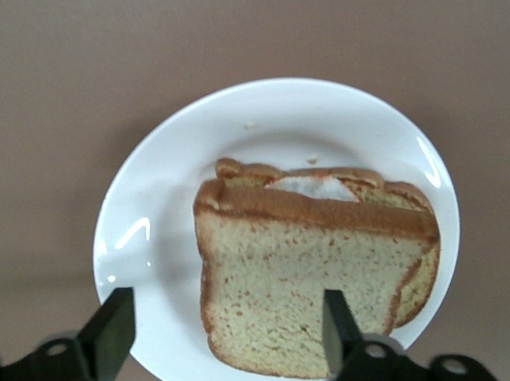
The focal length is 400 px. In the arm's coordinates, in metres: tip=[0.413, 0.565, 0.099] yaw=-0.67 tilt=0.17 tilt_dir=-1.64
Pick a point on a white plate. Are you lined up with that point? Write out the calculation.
White plate: pixel (162, 232)
Going straight down, the gripper lands at: (227, 251)
Offset right in the image ≈ -0.039 m
Offset up in the image ≈ -0.007 m, ignoring height (the point only appears above the landing spot because of the viewpoint)
Image right, in the arm's axes = (cos(yaw), sin(yaw)) = (cos(-0.67), sin(-0.67)) = (0.784, -0.621)
Image up, in the arm's axes = (-sin(yaw), cos(yaw)) = (0.621, 0.784)
Move = offset right * image right + offset up * image up = -0.039 * (0.784, -0.621) + (-0.007) * (0.621, 0.784) = (-0.035, 0.019) m
New position = tip + move = (0.413, 0.565) + (-0.035, 0.019) = (0.378, 0.584) m
Distance to move = sqrt((-0.035)^2 + 0.019^2) = 0.040 m
Lined up (within 0.02 m)? 0.040 >= 0.02, so no
